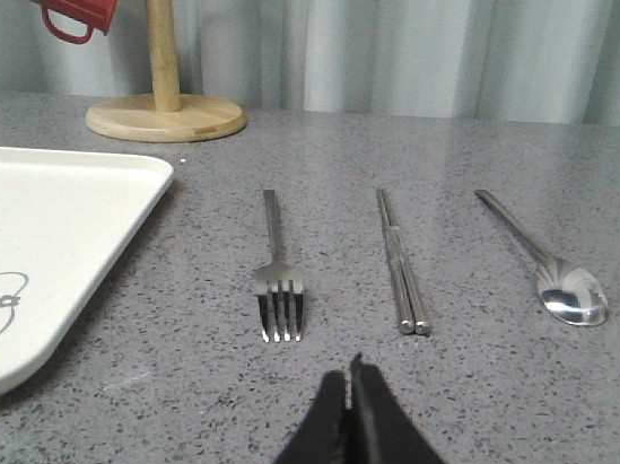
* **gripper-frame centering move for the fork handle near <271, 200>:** 6 centimeters left; 3 centimeters down
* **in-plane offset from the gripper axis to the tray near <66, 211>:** 18 centimeters left; 3 centimeters down
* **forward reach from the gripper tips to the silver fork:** 17 centimeters
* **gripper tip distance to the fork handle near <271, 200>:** 29 centimeters
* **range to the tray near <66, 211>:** 36 centimeters
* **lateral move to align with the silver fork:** 4 centimeters left
